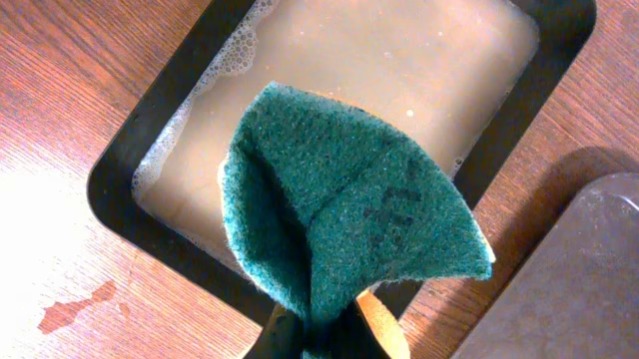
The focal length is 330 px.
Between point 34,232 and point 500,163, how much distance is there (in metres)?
0.295

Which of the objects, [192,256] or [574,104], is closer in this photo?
[192,256]

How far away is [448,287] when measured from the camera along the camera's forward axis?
0.232 metres

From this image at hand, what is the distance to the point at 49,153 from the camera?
0.207 metres

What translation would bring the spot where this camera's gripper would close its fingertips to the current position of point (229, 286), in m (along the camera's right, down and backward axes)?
(-0.053, 0.030, -0.098)

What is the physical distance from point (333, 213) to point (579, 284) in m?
0.256

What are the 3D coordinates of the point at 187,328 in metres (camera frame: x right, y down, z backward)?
(-0.089, 0.099, -0.216)

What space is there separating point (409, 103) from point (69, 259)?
9.76 inches

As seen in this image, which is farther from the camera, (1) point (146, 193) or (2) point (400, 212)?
(1) point (146, 193)

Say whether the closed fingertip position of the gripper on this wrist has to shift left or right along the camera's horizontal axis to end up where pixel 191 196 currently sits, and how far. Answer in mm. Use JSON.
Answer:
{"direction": "left", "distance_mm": 82}

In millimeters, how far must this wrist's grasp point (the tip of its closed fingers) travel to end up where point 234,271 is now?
130

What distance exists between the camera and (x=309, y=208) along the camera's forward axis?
0.083 meters

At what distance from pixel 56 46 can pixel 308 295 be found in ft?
0.790

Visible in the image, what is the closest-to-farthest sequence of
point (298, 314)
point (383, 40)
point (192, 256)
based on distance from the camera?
point (298, 314) < point (192, 256) < point (383, 40)

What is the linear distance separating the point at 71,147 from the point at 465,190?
256 mm

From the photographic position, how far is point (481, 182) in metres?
0.198

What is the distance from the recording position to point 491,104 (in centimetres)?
22.7

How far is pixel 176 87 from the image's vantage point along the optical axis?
0.615 ft

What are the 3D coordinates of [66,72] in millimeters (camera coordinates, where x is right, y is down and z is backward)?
(-165, -71, -208)

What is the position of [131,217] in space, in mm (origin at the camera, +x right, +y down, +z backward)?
(-110, 22, -188)

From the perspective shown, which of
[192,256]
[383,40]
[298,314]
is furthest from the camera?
[383,40]

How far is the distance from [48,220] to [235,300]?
13.6cm

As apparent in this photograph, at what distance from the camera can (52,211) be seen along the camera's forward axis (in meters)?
0.207

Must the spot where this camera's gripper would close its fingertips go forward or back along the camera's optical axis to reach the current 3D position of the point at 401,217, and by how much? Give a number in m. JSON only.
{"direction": "back", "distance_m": 0.020}

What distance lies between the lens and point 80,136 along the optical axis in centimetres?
20.9

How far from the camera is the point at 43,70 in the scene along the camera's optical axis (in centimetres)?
20.7

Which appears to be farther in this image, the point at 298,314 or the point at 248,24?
the point at 248,24
